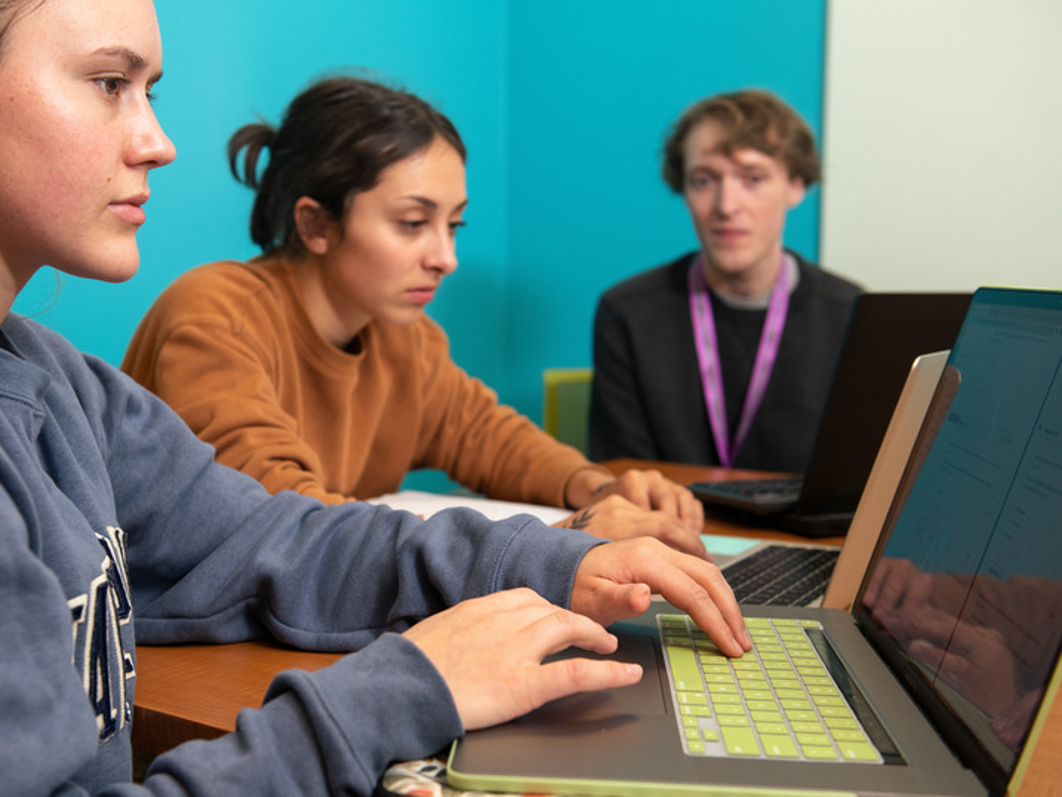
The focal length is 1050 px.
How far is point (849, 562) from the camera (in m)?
0.87
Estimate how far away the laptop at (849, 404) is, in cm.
119.8
